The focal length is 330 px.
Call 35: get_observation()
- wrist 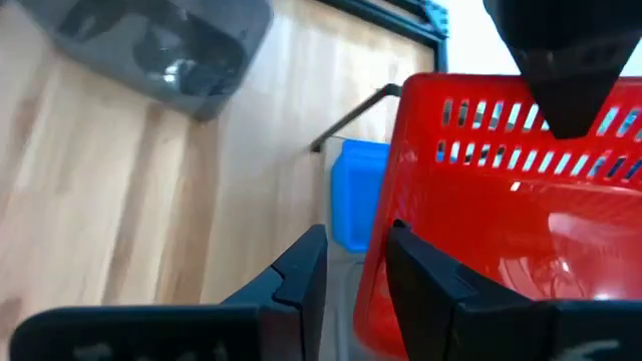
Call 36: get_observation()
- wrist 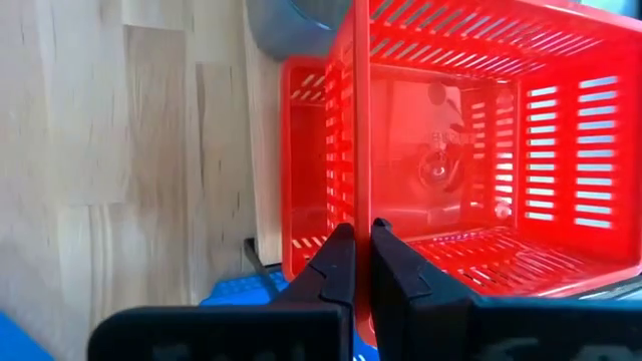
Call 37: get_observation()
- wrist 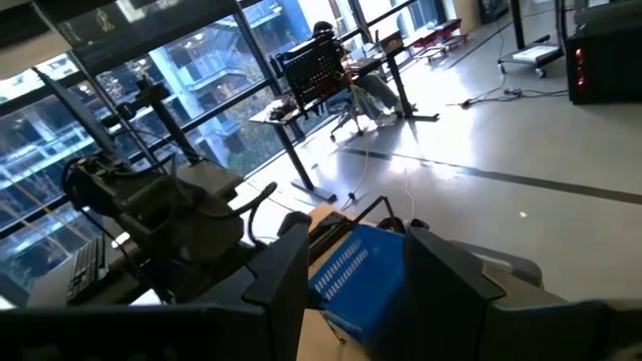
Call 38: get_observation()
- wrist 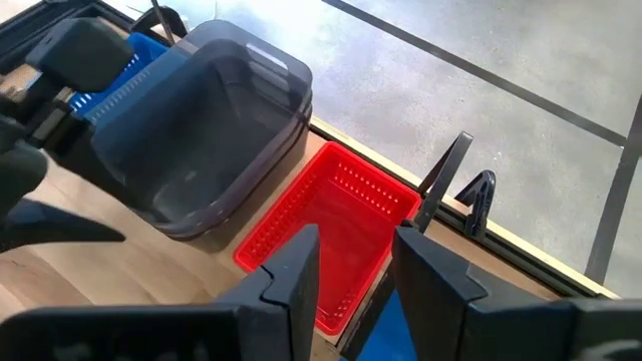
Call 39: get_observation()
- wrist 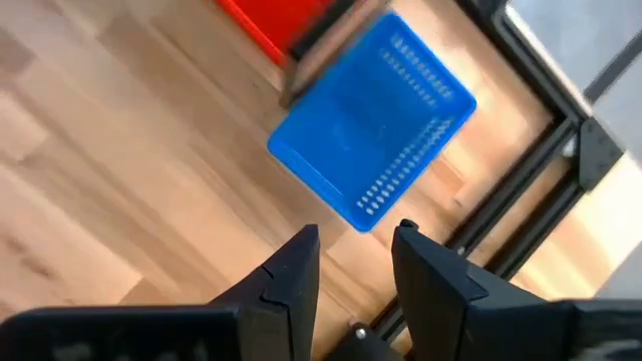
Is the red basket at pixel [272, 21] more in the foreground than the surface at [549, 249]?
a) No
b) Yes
b
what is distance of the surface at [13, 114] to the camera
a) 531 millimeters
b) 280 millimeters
b
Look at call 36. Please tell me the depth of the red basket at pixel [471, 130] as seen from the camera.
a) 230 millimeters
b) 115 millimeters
a
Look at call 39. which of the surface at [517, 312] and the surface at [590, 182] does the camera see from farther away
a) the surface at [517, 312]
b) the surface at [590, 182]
b
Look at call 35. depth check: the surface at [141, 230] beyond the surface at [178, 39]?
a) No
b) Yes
a
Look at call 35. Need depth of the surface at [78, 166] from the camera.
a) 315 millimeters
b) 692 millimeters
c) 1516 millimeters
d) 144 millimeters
a
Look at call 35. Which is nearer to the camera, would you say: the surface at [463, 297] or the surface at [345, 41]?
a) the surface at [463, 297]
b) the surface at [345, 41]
a
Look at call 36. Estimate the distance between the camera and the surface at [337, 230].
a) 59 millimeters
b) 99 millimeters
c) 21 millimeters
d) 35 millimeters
b
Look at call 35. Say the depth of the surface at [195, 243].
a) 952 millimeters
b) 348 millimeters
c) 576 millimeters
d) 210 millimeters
b
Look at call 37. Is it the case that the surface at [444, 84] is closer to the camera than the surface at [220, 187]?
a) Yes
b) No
b
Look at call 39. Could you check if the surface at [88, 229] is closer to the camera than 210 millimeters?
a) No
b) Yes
a
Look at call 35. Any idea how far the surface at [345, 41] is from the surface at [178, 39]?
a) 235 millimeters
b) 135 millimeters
a
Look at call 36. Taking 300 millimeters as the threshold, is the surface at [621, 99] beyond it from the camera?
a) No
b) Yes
a
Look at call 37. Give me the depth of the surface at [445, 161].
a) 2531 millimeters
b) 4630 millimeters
a
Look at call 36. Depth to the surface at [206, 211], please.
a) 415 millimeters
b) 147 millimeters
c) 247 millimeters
c
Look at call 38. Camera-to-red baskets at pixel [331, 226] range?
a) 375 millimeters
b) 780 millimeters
a
